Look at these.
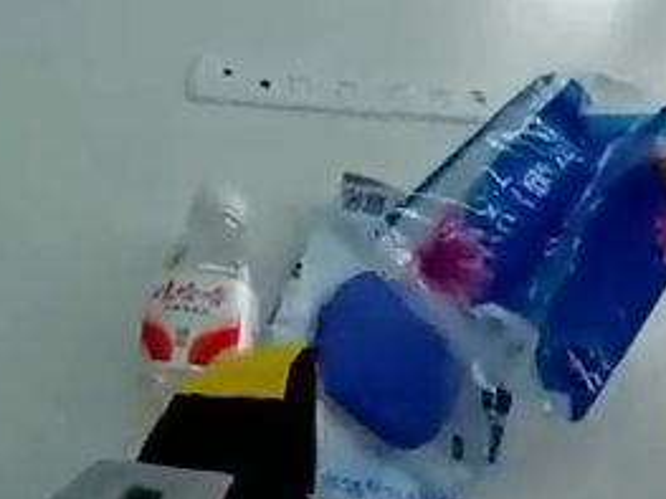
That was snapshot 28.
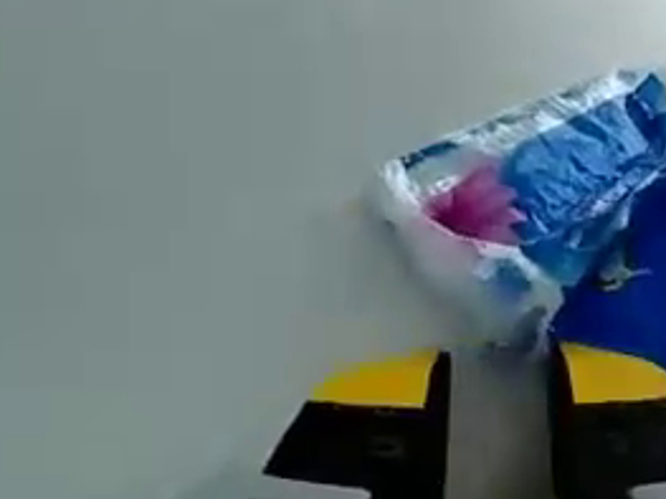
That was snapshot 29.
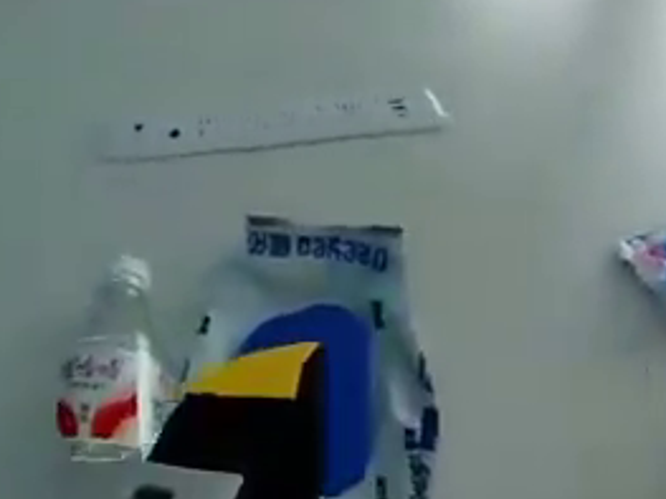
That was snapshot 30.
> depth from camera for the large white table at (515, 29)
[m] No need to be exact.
0.59
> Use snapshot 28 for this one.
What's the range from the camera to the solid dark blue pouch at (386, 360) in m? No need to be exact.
0.26
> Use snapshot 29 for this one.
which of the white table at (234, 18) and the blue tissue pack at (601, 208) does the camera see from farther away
white table
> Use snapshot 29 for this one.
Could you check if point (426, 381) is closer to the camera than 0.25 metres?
yes
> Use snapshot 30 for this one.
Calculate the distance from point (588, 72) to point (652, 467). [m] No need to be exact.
0.45
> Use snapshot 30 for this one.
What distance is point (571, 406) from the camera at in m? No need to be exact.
0.28
